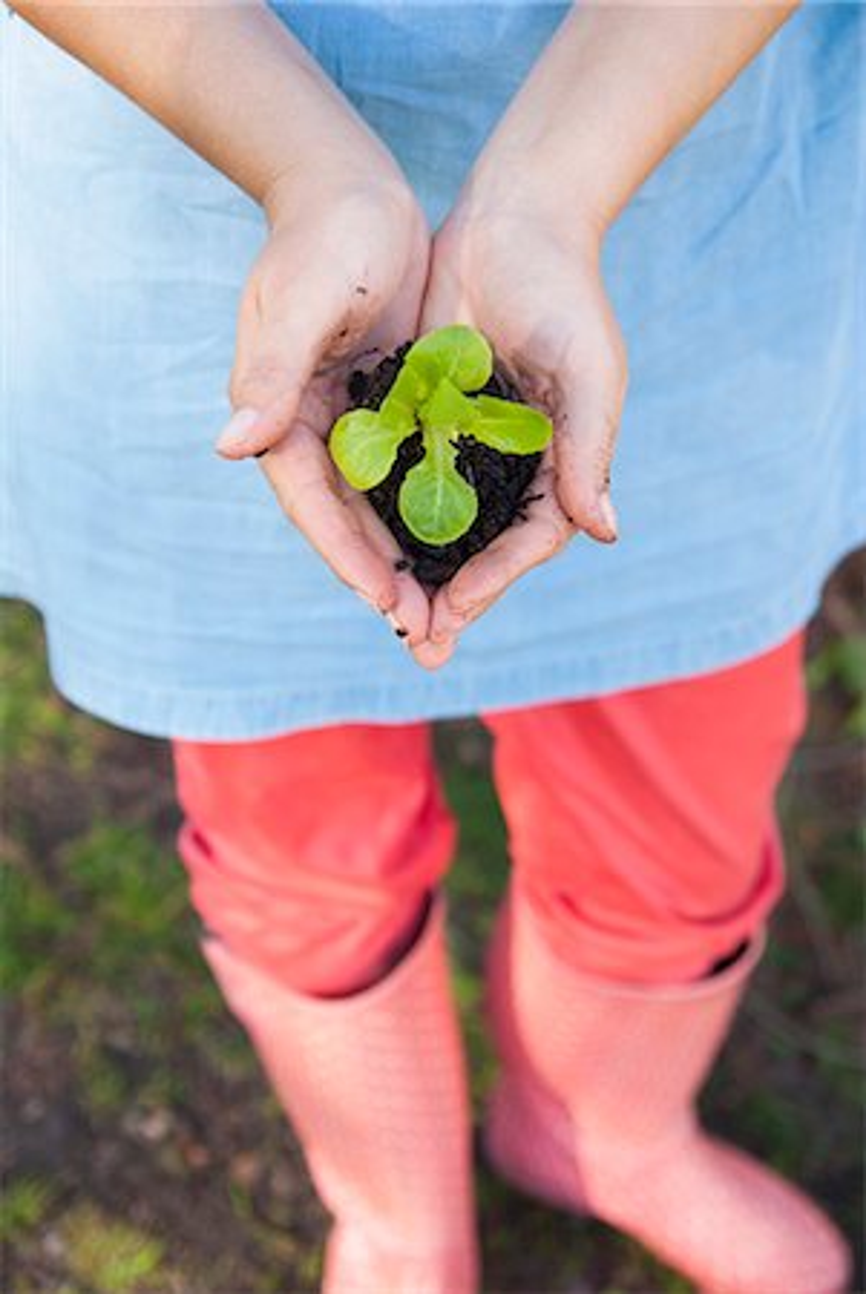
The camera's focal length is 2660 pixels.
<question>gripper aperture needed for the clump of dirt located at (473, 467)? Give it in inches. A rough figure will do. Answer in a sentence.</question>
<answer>The clump of dirt located at (473, 467) is roughly 3 inches across.</answer>
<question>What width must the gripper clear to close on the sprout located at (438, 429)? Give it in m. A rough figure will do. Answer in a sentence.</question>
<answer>The physical width of the sprout located at (438, 429) comes out to 0.06 meters.</answer>
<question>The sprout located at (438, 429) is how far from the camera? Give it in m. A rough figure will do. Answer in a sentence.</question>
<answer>Looking through the camera, the sprout located at (438, 429) is about 0.88 meters away.</answer>
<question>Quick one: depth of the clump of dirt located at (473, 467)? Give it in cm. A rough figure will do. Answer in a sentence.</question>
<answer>The range from the camera to the clump of dirt located at (473, 467) is 89 centimeters.</answer>
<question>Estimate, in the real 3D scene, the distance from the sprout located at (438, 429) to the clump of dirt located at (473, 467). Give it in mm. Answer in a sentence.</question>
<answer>The distance from the sprout located at (438, 429) to the clump of dirt located at (473, 467) is 18 millimeters.</answer>
